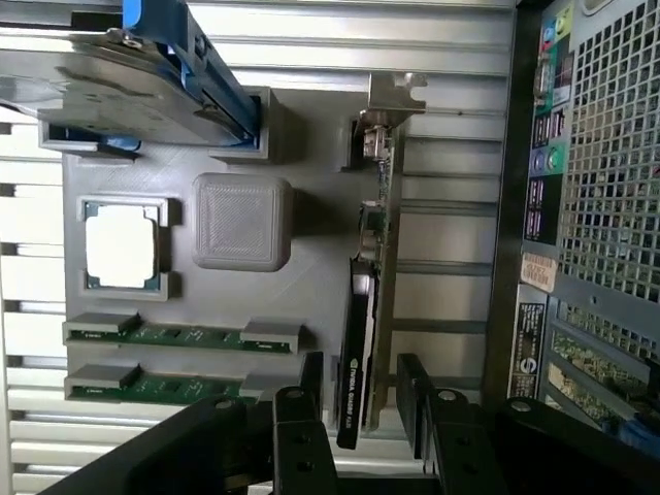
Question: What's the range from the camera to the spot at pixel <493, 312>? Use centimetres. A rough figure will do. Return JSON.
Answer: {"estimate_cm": 25}

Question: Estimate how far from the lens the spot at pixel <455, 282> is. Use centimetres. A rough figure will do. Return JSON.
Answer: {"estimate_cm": 27}

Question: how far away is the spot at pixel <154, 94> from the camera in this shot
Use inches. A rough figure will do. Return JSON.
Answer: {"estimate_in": 6}

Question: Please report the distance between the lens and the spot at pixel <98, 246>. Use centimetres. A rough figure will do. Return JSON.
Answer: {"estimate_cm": 25}

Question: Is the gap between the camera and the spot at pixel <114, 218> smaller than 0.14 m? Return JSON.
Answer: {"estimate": false}

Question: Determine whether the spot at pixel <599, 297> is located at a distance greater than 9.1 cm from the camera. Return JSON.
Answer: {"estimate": true}

